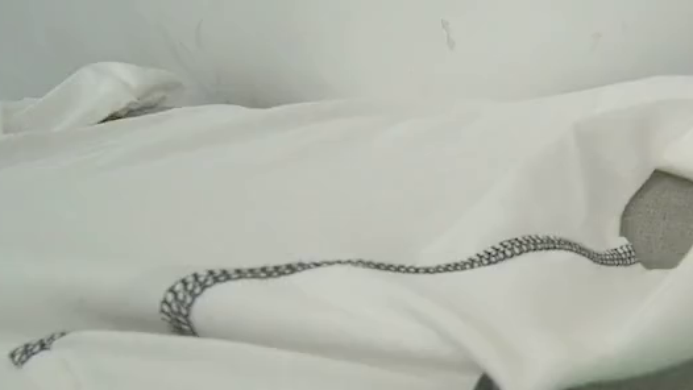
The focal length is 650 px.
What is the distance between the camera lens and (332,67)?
526mm

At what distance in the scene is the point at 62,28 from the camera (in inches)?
24.56

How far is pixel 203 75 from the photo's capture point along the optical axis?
0.588 metres

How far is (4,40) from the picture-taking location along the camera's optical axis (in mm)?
664

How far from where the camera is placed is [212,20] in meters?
0.549

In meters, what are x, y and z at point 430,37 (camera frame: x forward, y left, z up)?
(0.471, -0.058, 0.108)

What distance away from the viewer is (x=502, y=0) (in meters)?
0.429

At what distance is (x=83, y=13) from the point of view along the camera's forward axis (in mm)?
603

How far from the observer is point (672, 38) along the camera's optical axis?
389 mm

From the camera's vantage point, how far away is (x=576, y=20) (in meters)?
0.414
